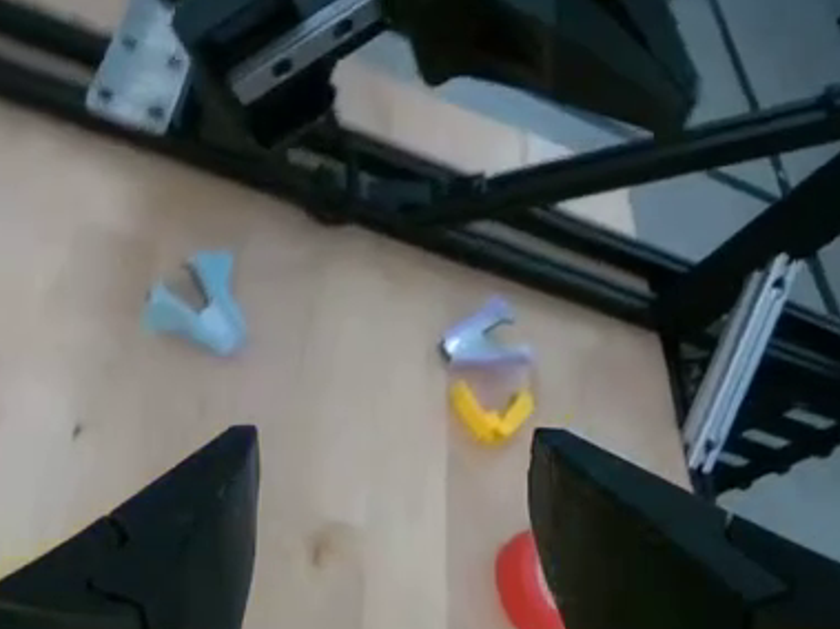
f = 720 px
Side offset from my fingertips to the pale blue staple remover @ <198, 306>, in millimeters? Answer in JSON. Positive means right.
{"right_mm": -81}
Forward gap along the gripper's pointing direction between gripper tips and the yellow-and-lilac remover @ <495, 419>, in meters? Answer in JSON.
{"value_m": 0.284}
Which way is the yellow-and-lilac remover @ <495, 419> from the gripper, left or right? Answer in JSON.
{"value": "right"}
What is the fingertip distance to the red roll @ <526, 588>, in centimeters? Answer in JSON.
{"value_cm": 29.7}
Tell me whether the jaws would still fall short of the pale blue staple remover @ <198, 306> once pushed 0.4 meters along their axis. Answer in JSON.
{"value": false}
